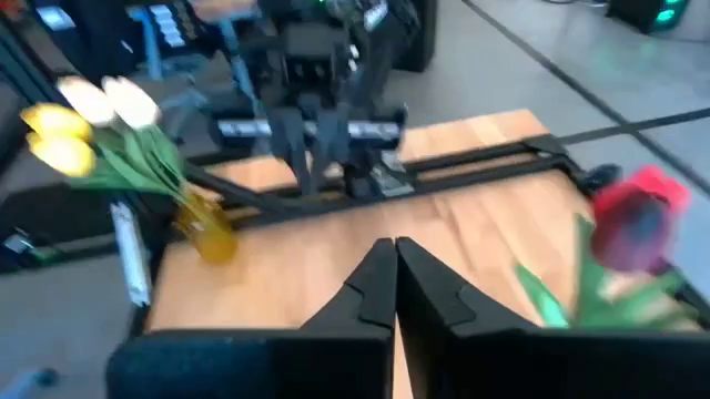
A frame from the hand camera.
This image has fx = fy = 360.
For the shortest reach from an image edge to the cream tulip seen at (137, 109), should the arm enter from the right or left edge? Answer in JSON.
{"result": "left"}

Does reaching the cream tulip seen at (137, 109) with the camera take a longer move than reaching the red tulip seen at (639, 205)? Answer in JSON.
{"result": "yes"}

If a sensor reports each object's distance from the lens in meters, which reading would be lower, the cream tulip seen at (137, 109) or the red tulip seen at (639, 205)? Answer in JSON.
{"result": "the red tulip"}

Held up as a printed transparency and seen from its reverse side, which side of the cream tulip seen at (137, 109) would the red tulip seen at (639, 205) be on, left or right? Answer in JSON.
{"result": "left"}

